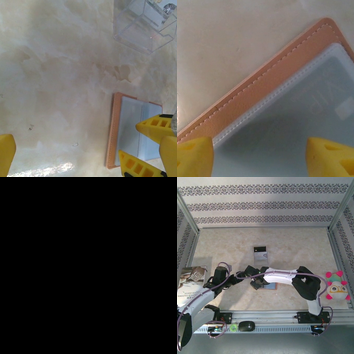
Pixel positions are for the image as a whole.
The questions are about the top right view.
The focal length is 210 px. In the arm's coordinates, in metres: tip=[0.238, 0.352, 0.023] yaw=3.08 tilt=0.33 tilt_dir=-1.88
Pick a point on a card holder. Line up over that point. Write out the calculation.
Card holder: pixel (264, 88)
Spot straight below the gripper: (259, 141)
Error right in the image ≈ 0.003 m
Error up in the image ≈ 0.025 m
Image right, in the arm's axes = (cos(yaw), sin(yaw)) = (cos(3.08), sin(3.08)) = (-0.998, 0.062)
Image up, in the arm's axes = (-sin(yaw), cos(yaw)) = (-0.062, -0.998)
Move = error right × image right + error up × image up = 0.003 × (-0.998, 0.062) + 0.025 × (-0.062, -0.998) = (-0.005, -0.025) m
New position = tip + move = (0.238, 0.352) + (-0.005, -0.025) = (0.233, 0.327) m
Length of the move = √((-0.005)² + (-0.025)²) = 0.025 m
Lined up before the move (within 0.02 m)? 0.025 ≥ 0.02, so no
